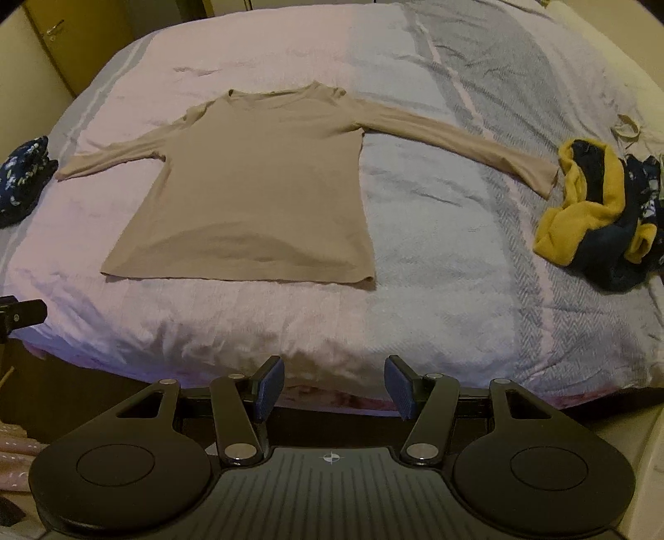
* **distant one of the spot at 579,350, the spot at 577,155:** the spot at 577,155
* **the spot at 396,208 depth:** 45.4 cm
* **the spot at 484,354 depth:** 36.5 cm
